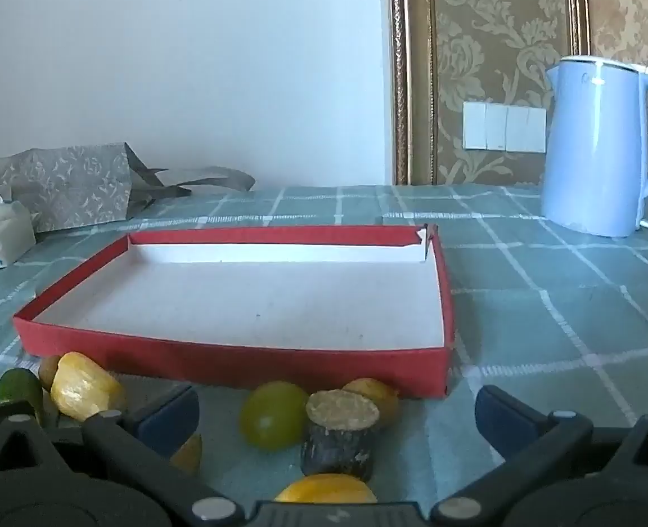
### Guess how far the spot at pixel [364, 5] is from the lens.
approx. 721 millimetres

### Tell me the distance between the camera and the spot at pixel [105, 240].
approx. 517 millimetres

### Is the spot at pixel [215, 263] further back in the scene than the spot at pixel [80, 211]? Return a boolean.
false

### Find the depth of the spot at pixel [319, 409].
approx. 174 millimetres

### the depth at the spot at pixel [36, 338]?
approx. 257 millimetres

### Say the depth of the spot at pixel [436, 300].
approx. 319 millimetres

